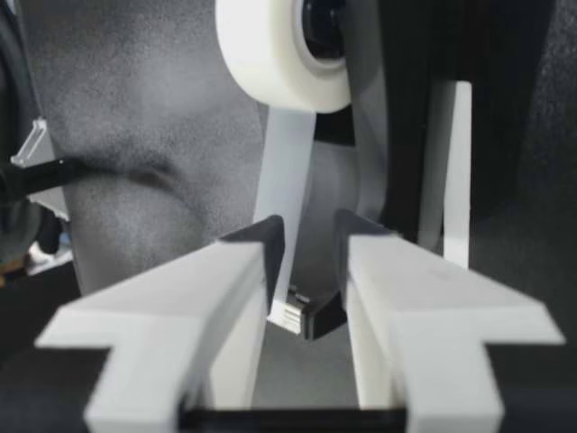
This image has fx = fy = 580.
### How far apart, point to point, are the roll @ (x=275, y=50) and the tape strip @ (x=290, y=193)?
around 4.5 centimetres

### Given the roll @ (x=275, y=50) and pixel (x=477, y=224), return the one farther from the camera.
pixel (x=477, y=224)

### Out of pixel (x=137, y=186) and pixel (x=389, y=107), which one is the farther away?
pixel (x=137, y=186)

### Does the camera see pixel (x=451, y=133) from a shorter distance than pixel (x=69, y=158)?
yes

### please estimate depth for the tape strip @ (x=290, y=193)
around 17.3 centimetres

